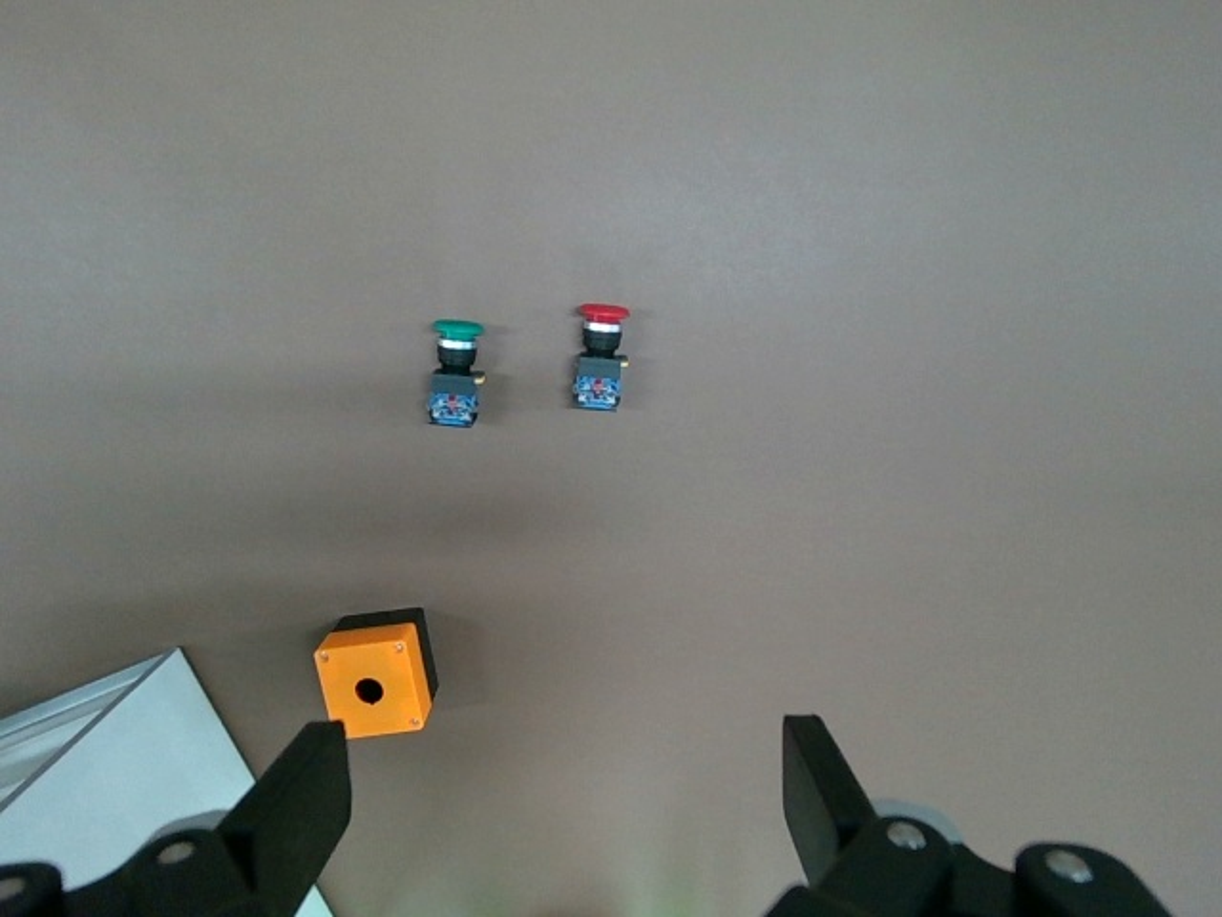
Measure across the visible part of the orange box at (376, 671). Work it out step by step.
True span ≈ 9.8 cm
Edge pixels: (369, 613), (384, 734)
Span in the image = sqrt((384 - 369)^2 + (734 - 613)^2) = 122 px
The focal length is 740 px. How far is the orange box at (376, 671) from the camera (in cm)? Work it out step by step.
Distance from the camera = focal length * true span / span in the image = 740 * 9.8 / 122 = 59.4 cm
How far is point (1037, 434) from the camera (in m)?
0.61
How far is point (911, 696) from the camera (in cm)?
65.7
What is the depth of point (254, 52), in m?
0.53
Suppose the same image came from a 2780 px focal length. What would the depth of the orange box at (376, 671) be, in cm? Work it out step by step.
Distance from the camera = focal length * true span / span in the image = 2780 * 9.8 / 122 = 223.3 cm
